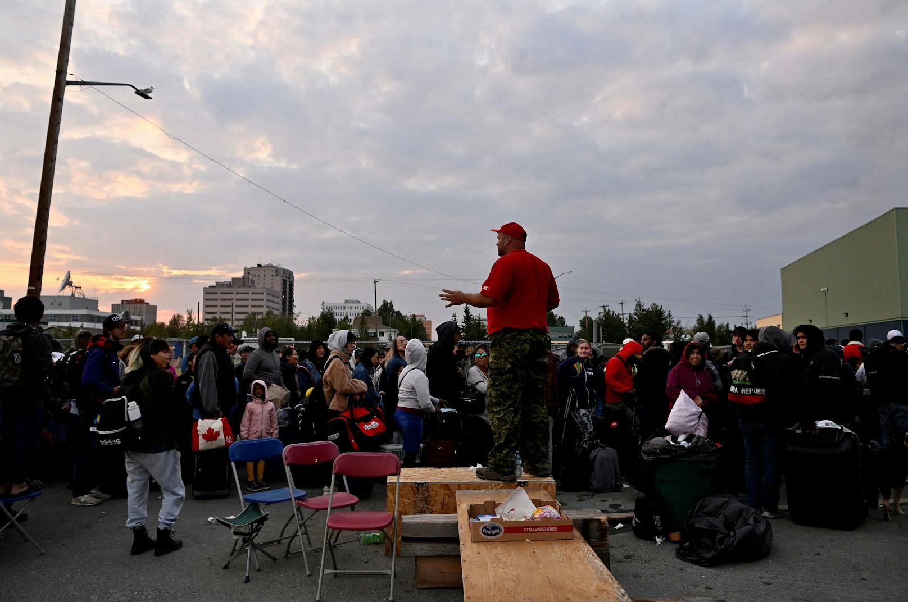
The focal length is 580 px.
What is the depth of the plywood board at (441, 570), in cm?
435.5
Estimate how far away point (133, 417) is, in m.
4.941
